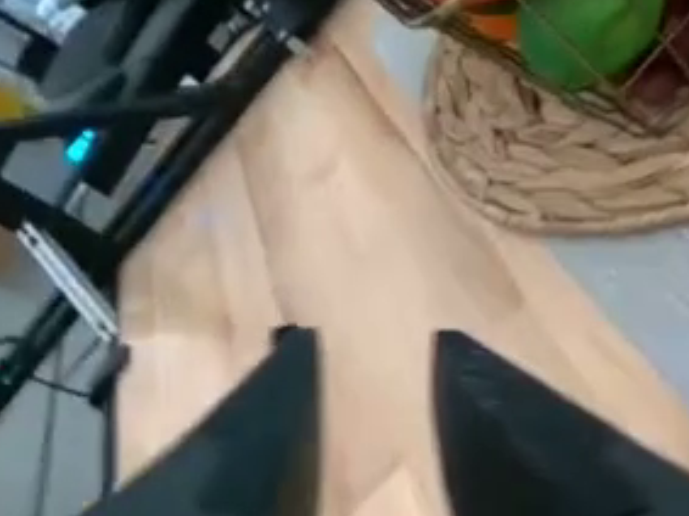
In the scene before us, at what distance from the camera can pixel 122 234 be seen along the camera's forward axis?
84.0 centimetres

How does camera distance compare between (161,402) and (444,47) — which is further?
(161,402)

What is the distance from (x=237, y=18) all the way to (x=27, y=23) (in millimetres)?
5387

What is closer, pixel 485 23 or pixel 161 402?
pixel 485 23

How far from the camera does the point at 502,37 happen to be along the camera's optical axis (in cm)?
32.9

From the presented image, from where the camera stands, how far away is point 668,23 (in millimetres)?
313

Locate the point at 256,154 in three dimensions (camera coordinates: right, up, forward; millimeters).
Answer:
(-80, 93, 703)

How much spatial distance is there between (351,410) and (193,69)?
0.675m

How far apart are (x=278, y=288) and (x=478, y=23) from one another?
0.934 ft

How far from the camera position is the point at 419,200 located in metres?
0.471

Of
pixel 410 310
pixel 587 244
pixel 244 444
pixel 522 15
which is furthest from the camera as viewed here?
pixel 410 310

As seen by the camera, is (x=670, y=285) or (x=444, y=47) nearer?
(x=670, y=285)

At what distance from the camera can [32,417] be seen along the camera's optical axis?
3.500m

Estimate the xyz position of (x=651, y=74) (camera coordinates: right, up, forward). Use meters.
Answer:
(0.129, 0.078, 0.334)

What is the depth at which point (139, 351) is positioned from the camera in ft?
2.259

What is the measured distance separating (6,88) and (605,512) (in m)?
1.366

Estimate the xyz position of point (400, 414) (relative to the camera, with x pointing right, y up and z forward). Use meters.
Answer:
(0.027, -0.077, 0.392)

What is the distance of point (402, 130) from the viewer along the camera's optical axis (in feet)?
1.726

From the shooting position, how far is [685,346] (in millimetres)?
293

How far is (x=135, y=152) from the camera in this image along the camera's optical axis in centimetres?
99.1

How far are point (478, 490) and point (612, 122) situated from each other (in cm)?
30.3

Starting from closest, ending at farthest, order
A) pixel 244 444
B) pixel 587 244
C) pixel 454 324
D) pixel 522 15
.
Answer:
pixel 244 444, pixel 522 15, pixel 587 244, pixel 454 324

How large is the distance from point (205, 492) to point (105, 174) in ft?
3.214
